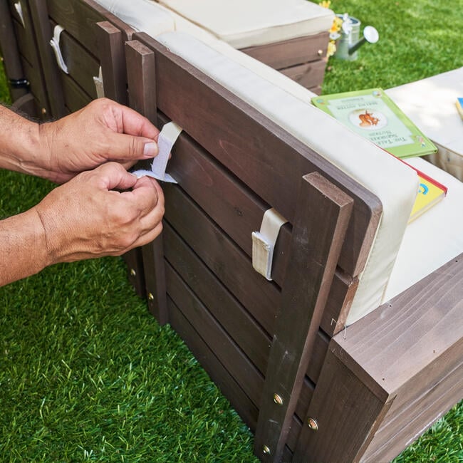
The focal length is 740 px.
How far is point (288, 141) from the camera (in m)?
0.710
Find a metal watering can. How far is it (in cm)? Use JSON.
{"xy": [352, 38], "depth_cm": 208.9}
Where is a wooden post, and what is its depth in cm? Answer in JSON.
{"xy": [301, 306], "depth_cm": 74.6}
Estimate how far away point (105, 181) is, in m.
0.824
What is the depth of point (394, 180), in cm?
68.3
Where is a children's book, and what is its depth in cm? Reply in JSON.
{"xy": [377, 121], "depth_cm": 108.4}
